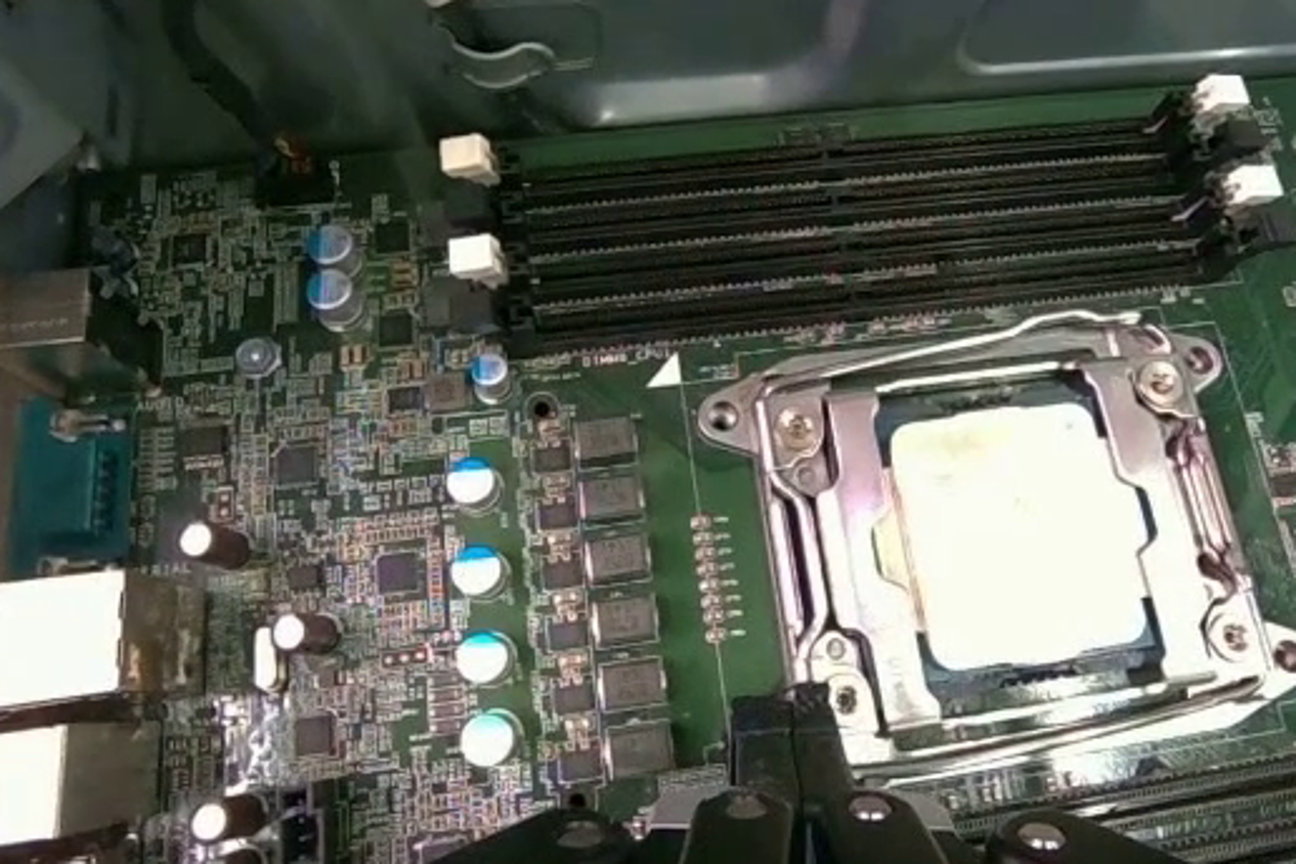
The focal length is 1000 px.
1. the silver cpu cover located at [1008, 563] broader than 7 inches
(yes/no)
No.
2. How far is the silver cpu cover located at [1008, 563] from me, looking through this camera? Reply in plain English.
7 inches.
